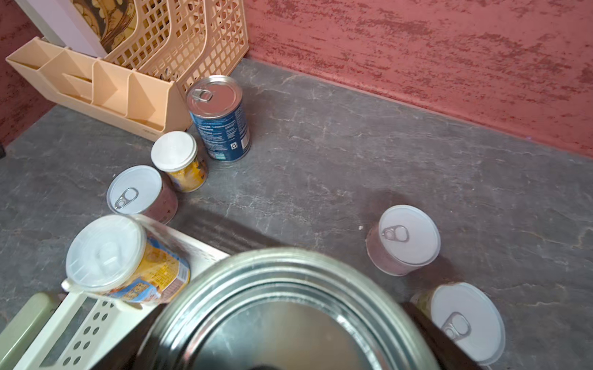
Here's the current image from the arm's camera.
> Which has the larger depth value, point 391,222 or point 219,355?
point 391,222
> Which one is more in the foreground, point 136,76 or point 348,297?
point 348,297
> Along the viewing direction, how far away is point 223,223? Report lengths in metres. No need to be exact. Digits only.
0.38
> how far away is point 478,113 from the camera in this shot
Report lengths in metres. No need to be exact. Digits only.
0.51
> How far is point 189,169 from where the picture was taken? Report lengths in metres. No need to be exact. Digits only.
0.36
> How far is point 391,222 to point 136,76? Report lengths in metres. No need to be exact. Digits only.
0.47
